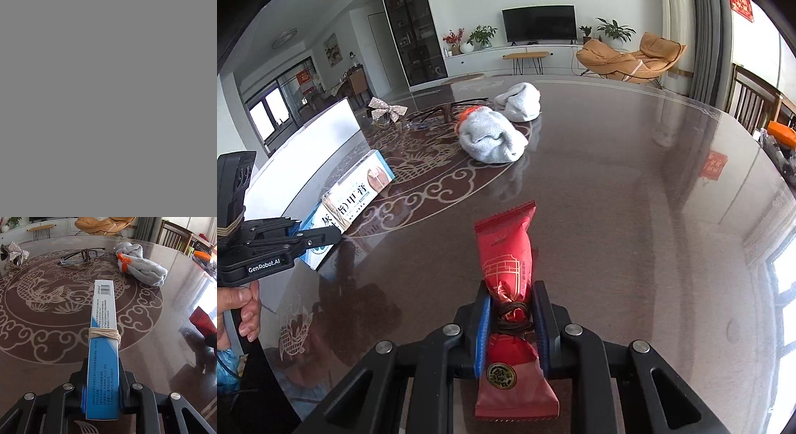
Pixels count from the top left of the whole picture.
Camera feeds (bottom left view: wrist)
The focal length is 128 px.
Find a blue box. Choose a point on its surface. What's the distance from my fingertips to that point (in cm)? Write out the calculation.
Where the fingertips would meet: at (100, 362), depth ≈ 13.1 cm
Blue box: at (104, 347), depth ≈ 9.1 cm
Ahead = object depth - fingertip depth = 9.1 - 13.1 = -4.0 cm
Right of the fingertips ≈ 0.3 cm
Down from the fingertips ≈ -2.2 cm
Total distance = √(ahead² + right² + down²) = √((-4.0)² + 0.3² + (-2.2)²) = 4.6 cm
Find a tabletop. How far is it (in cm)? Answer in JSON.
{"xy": [21, 352], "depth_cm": 12.6}
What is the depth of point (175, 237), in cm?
139.0
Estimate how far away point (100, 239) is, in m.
0.393
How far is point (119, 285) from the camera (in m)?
0.214
